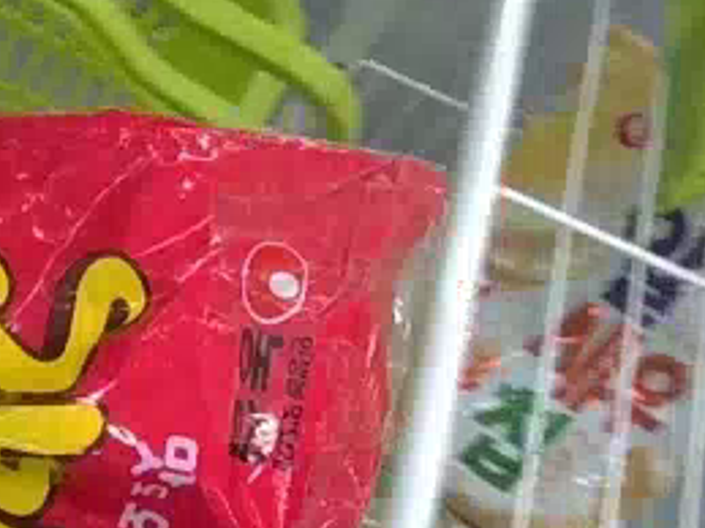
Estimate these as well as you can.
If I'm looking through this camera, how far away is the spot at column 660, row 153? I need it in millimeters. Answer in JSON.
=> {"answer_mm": 331}
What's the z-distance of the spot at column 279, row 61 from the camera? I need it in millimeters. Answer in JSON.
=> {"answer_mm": 245}
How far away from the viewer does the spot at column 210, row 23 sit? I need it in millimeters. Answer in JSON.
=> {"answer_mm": 233}
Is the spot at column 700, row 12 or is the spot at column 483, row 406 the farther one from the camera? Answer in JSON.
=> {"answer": "spot at column 483, row 406"}
